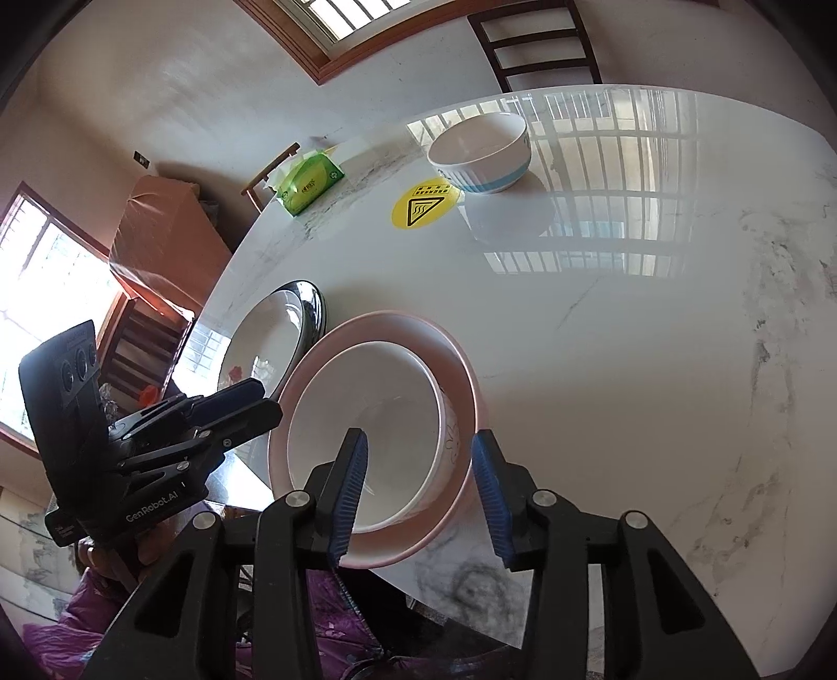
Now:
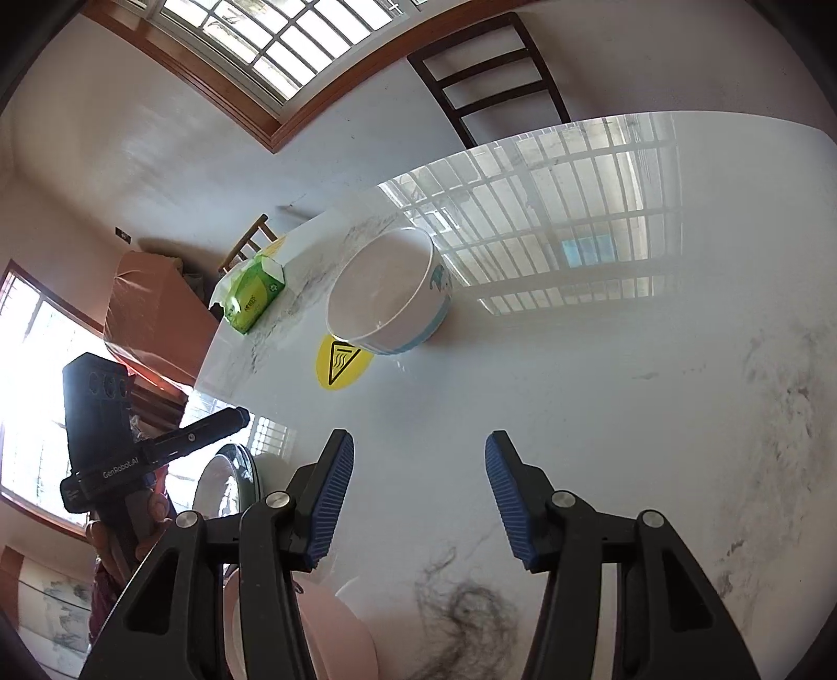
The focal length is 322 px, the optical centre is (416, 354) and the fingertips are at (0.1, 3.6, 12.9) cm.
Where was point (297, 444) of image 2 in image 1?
[370, 279]
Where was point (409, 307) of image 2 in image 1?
[503, 152]
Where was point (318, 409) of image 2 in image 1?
[395, 246]
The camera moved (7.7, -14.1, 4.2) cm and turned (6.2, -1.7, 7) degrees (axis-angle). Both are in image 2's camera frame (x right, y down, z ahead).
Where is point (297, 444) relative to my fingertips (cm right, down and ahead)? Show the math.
Same point in image 1: (370, 279)
Lens distortion: too large to triangulate
Depth ≈ 31.8 cm
Right of the camera ≈ -12.8 cm
Down from the camera ≈ 9.6 cm
Offset = (right, down, depth) - fingertips = (-12.8, 9.6, 31.8) - (0.1, 3.6, 12.9) = (-12.9, 6.0, 18.9) cm
Would closing now pinch that exact spot? no
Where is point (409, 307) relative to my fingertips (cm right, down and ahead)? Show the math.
Same point in image 1: (503, 152)
Lens distortion: too large to triangulate
Depth ≈ 21.6 cm
Right of the camera = (x - centre x) × depth / focal length = (409 - 416) × 21.6 / 322 = -0.5 cm
Down from the camera = (y - centre y) × depth / focal length = (307 - 354) × 21.6 / 322 = -3.2 cm
Offset = (right, down, depth) - fingertips = (-0.5, -3.2, 21.6) - (0.1, 3.6, 12.9) = (-0.6, -6.8, 8.7) cm
Would closing now pinch that exact spot? no
